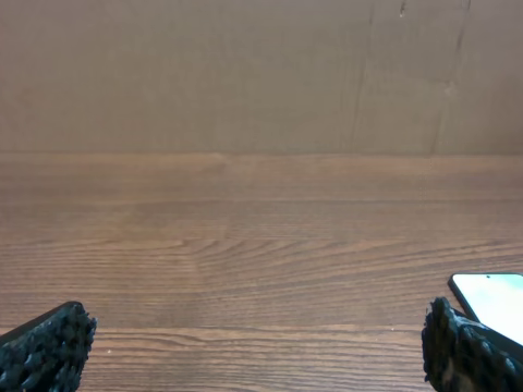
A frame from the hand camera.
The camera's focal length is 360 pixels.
> Tell me which way, left or right, the TCP should go for the phone seen at column 502, row 299.
Right!
> Along the gripper's forward direction, how far do the fingertips have left to the phone seen at column 502, row 299, in meters?
0.177 meters in the pointing direction.
